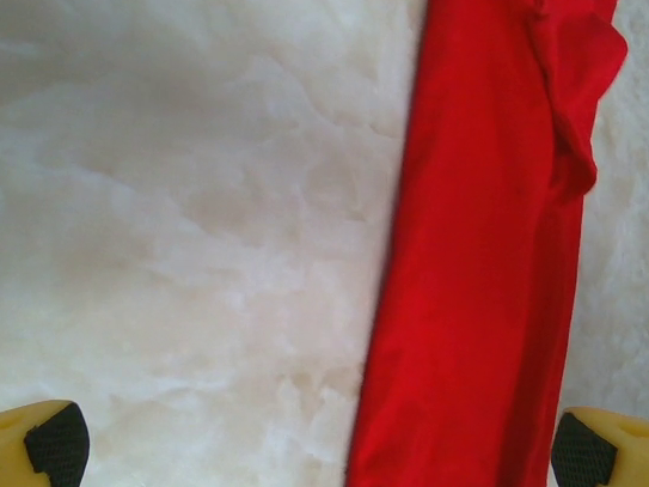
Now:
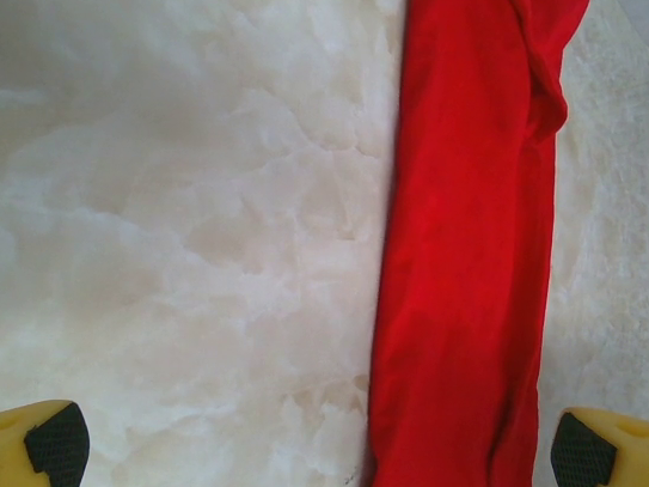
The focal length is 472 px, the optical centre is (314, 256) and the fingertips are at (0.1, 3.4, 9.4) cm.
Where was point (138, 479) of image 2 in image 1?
[121, 448]
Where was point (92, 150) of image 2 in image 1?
[87, 109]
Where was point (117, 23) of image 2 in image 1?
out of view
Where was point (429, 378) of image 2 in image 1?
[437, 371]
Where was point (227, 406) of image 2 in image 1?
[219, 381]
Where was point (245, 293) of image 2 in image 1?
[244, 267]
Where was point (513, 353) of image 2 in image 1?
[532, 352]
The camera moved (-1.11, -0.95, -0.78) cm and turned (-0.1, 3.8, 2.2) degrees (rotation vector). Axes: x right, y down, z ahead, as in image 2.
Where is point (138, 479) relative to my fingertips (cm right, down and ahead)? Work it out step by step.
Same point in image 1: (121, 448)
Lens distortion: small
Without the rotation = (121, 448) rotated by (0.1, -3.8, -2.2) degrees = (91, 461)
Parallax in x = 91 - 138 = -47 px
Pixels from centre = 91 - 314 = -223 px
Depth = (focal length * move right - pixels from centre * move ahead) / parallax = (472 * (-1.11) - (-223) * (-0.78)) / (-47) = (-523.92 - 173.94) / (-47) = -697.86 / (-47) = 14.8 cm
Right of the camera = (x - centre x) * depth / focal length = (138 - 314) * 14.8 / 472 = -5.5 cm
Down from the camera = (y - centre y) * depth / focal length = (479 - 256) * 14.8 / 472 = 7.0 cm
Offset = (right, down, depth) - fingertips = (-5.5, 7.0, 14.8) - (0.1, 3.4, 9.4) = (-5.6, 3.6, 5.4) cm
Between the fingers? no
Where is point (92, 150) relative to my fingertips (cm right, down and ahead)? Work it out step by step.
Same point in image 1: (87, 109)
Lens distortion: small
Without the rotation = (87, 109) rotated by (0.1, -3.8, -2.2) degrees = (41, 113)
Parallax in x = 41 - 92 = -51 px
Pixels from centre = 41 - 314 = -273 px
Depth = (focal length * move right - pixels from centre * move ahead) / parallax = (472 * (-1.11) - (-273) * (-0.78)) / (-51) = (-523.92 - 212.94) / (-51) = -736.86 / (-51) = 14.4 cm
Right of the camera = (x - centre x) * depth / focal length = (92 - 314) * 14.4 / 472 = -6.8 cm
Down from the camera = (y - centre y) * depth / focal length = (150 - 256) * 14.4 / 472 = -3.2 cm
Offset = (right, down, depth) - fingertips = (-6.8, -3.2, 14.4) - (0.1, 3.4, 9.4) = (-6.9, -6.6, 5.0) cm
Between the fingers? no
